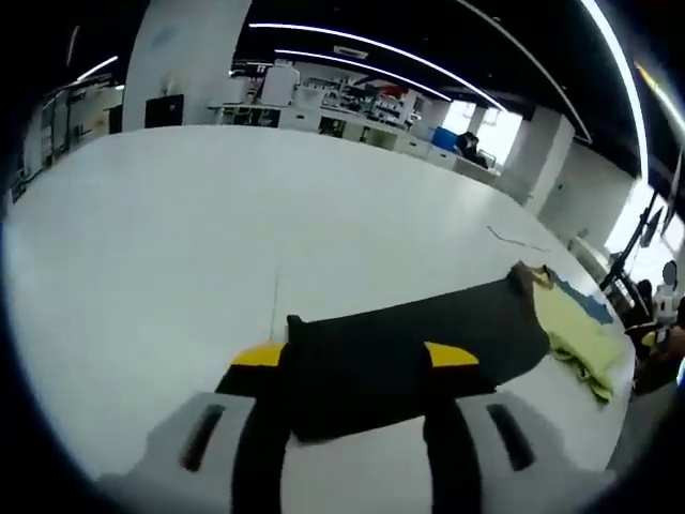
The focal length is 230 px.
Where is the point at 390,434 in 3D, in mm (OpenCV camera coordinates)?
(23, 115, 107)

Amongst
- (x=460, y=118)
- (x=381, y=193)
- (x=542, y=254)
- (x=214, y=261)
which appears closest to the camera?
(x=214, y=261)

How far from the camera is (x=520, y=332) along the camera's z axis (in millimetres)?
206

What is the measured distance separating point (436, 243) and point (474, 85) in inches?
231.83

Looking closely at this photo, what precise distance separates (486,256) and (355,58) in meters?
6.812

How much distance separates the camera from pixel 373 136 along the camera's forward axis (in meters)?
2.728

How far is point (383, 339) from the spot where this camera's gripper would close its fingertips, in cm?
5.2

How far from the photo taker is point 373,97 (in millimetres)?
4898

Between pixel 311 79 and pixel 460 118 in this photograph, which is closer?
pixel 311 79

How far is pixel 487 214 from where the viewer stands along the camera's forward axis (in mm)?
555

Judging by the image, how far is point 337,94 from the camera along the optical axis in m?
5.016

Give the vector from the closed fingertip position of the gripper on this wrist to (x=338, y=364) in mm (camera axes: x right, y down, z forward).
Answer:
(-7, 26, 16)

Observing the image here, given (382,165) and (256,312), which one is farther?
(382,165)

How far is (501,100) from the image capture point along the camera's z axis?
3.735m

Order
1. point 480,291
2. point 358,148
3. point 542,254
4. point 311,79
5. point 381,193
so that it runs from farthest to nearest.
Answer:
1. point 311,79
2. point 358,148
3. point 542,254
4. point 381,193
5. point 480,291

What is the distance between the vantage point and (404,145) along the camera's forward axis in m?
2.099

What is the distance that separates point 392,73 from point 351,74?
3.825 ft

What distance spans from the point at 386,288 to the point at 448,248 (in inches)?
6.17

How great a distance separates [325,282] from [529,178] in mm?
4756

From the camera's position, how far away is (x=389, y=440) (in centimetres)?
10.3

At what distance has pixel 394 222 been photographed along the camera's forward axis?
0.334m

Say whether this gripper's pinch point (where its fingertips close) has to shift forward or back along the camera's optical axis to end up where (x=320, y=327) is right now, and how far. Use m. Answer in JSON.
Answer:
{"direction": "forward", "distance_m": 0.037}

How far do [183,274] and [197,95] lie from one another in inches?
93.32

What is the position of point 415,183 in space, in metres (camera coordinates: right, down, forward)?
(0.164, -0.178, 0.555)

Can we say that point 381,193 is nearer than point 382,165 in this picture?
Yes

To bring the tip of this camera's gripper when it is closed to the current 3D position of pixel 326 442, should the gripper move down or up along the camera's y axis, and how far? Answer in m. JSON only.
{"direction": "down", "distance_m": 0.060}

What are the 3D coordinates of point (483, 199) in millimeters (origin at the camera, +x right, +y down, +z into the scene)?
(468, -187, 700)
